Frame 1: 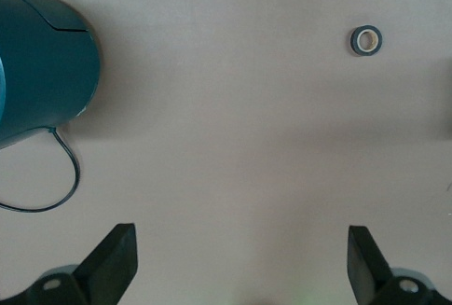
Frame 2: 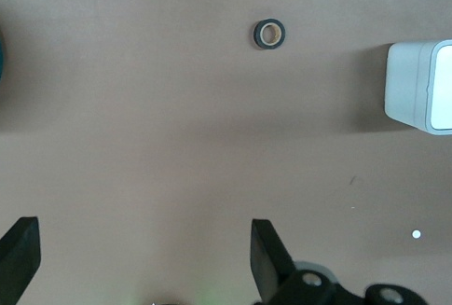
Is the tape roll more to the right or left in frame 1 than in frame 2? right
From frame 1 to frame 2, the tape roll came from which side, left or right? right
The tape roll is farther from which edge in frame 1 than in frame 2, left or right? left
